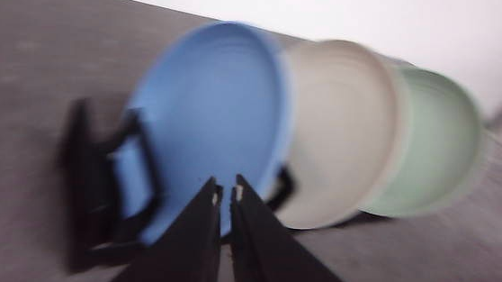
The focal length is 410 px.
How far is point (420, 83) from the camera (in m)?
0.542
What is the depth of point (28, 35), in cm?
53.5
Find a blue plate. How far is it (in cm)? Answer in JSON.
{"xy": [212, 99], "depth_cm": 38.6}
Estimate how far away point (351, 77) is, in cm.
43.9
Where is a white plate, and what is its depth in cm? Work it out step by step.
Position in the image: (351, 113)
Opposite edges: (339, 220), (349, 41)
Apparent size = sqrt((349 - 339)^2 + (220 - 41)^2) = 179 px
True size: about 18.3 cm
Depth = focal length * true size / apparent size = 410 * 18.3 / 179 = 41.9 cm
